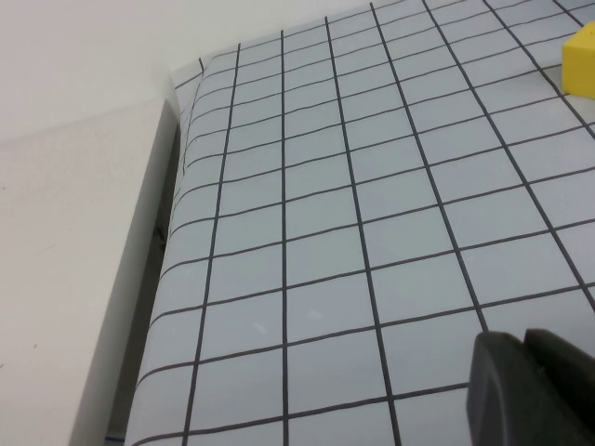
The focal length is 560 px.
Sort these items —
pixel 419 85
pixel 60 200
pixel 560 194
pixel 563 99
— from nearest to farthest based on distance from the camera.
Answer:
pixel 560 194, pixel 563 99, pixel 419 85, pixel 60 200

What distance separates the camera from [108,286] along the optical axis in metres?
0.417

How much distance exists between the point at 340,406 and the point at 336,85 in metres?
0.319

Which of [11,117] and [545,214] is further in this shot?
[11,117]

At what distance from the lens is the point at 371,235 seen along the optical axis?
0.335m

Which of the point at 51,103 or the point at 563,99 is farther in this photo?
the point at 51,103

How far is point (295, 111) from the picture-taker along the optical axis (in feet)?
1.589

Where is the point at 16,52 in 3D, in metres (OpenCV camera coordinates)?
(-0.318, -0.198, 0.640)

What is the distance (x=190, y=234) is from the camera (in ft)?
1.277

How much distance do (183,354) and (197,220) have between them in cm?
11.9

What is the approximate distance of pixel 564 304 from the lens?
262mm

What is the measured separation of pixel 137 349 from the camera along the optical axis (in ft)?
1.358

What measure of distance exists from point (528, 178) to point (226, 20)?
1.370ft

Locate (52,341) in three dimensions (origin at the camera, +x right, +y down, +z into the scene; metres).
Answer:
(-0.166, 0.076, 0.383)

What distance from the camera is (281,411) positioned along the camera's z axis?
0.862 ft

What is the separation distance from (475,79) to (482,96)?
2.7 centimetres

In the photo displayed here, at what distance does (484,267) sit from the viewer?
0.958ft

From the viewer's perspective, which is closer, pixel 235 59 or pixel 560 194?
pixel 560 194

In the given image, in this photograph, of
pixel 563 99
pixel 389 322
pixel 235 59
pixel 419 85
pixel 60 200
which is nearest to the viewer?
pixel 389 322

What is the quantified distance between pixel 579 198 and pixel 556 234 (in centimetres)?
3.0

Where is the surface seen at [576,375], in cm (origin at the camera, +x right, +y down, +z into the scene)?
(4.5, 2.4, 9.4)

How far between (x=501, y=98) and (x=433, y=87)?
0.057m

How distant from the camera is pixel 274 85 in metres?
0.536
